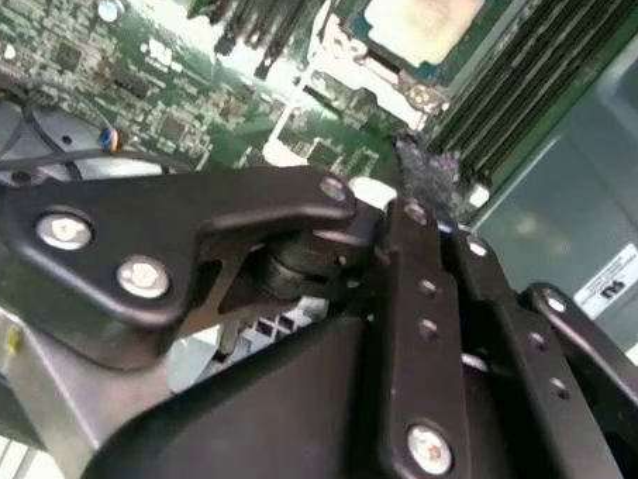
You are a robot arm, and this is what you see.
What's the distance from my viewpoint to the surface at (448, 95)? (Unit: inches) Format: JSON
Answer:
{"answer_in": 10.5}
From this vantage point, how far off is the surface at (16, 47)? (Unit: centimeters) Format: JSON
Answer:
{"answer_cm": 27.9}
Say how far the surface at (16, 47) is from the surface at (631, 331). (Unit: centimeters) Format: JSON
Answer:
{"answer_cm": 29.5}
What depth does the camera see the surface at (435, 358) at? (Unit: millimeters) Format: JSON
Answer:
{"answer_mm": 77}
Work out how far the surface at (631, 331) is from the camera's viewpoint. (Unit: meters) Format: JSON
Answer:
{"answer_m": 0.167}
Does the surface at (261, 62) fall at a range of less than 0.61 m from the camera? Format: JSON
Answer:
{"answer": true}
